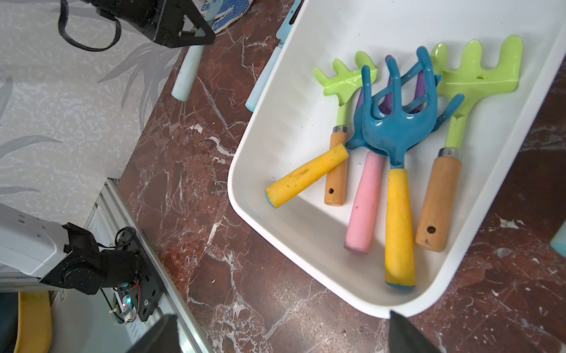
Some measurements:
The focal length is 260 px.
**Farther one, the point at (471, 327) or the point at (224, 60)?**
the point at (224, 60)

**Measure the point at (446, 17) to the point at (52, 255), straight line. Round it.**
around 0.59 m

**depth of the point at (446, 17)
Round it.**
around 0.29 m

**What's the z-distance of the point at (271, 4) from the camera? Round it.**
around 0.48 m

